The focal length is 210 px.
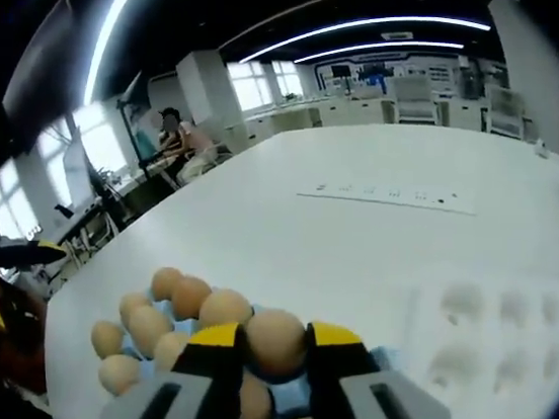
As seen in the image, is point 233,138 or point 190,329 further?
point 233,138

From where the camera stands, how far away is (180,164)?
213.7cm

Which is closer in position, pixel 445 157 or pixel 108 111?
pixel 445 157

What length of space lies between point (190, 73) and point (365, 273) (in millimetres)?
4574

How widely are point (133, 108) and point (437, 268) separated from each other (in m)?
2.008

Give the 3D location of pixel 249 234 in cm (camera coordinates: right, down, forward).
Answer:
(-4.2, 3.5, 29.9)

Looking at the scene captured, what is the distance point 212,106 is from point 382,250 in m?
4.235

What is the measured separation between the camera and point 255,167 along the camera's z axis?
0.582 m

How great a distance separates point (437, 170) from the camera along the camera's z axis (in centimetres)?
31.2

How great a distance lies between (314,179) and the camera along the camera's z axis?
1.319ft

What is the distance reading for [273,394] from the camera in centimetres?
8.1

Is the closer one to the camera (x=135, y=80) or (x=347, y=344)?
(x=347, y=344)

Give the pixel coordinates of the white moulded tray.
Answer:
[500,344]

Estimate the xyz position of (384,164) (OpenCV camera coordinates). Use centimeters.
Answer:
(21.1, -9.4, 38.6)

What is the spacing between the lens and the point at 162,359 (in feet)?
0.311

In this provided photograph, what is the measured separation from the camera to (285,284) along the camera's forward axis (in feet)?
0.658

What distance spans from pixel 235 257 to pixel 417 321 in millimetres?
215

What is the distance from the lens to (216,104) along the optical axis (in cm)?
369.8
